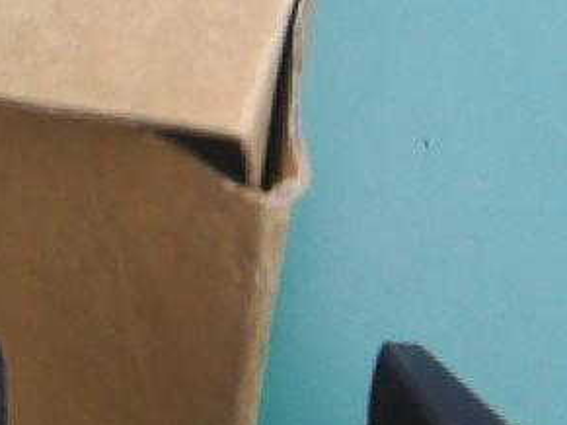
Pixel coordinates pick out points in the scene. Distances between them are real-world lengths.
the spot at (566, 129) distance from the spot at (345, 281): 3.7 inches.
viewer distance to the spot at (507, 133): 13.8 inches.
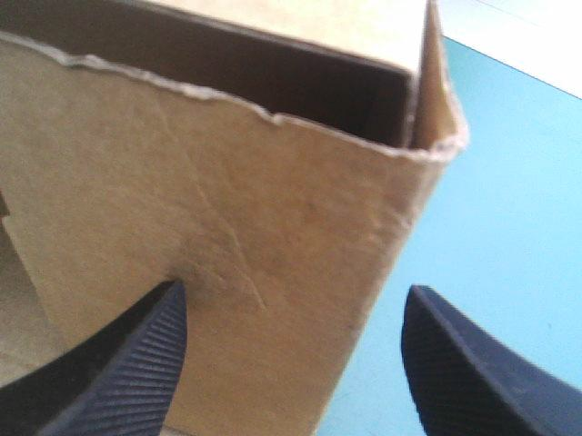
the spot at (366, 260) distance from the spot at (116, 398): 2.1 inches.
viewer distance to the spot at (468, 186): 12.3 inches.
